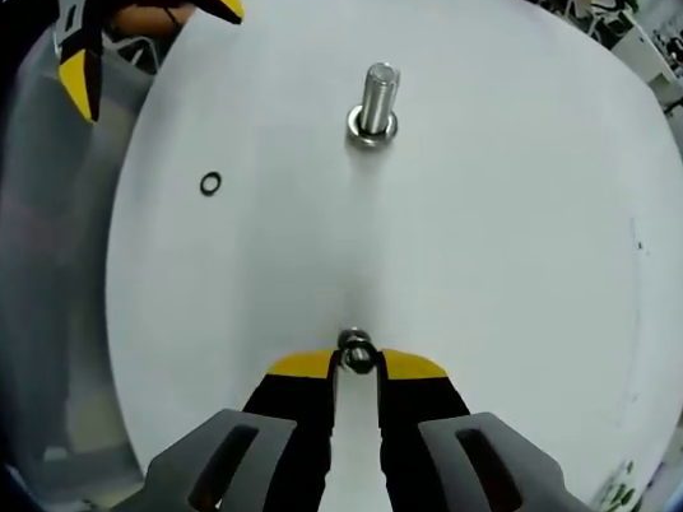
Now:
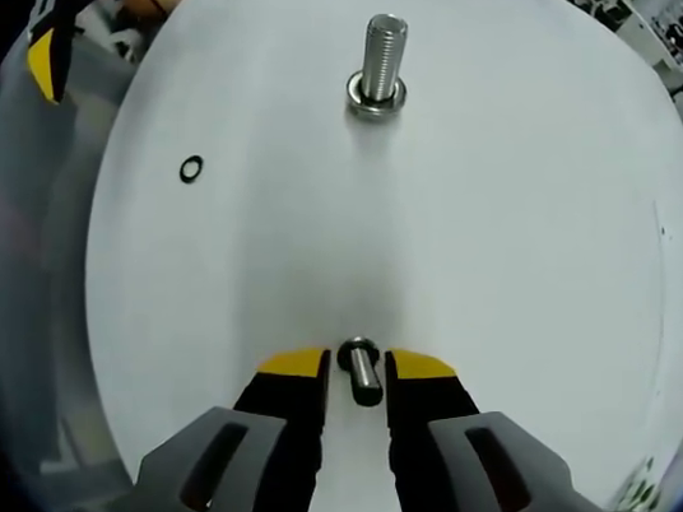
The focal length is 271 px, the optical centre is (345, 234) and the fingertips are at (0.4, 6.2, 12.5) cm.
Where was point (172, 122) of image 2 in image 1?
[190, 137]
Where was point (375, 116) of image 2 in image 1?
[370, 146]
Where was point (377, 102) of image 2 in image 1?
[372, 134]
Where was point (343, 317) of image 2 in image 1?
[339, 318]
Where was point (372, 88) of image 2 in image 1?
[368, 123]
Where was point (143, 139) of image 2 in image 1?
[162, 151]
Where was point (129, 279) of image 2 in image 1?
[148, 279]
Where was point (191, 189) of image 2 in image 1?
[209, 202]
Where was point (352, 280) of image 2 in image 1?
[348, 286]
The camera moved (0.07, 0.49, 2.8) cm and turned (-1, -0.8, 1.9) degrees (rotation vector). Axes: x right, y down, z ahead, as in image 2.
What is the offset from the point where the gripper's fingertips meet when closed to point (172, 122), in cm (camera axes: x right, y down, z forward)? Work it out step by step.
Match in image 1: (190, 137)
Lens distortion: too large to triangulate
Depth: about 15.6 cm
Right of the camera: about -12.6 cm
Down from the camera: about -8.1 cm
From the fingertips = (right, down, depth) - fingertips = (-12.6, -8.1, 15.6) - (0.4, 6.2, 12.5) = (-13.0, -14.3, 3.1) cm
Would closing now pinch that exact spot? no
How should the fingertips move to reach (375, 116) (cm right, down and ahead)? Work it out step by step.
Match in image 1: (370, 146)
Lens distortion: too large to triangulate
Depth: about 14.5 cm
Right of the camera: about 1.7 cm
Down from the camera: about -6.8 cm
From the fingertips = (right, down, depth) - fingertips = (1.7, -6.8, 14.5) - (0.4, 6.2, 12.5) = (1.3, -13.0, 2.0) cm
Would closing now pinch that exact spot? no
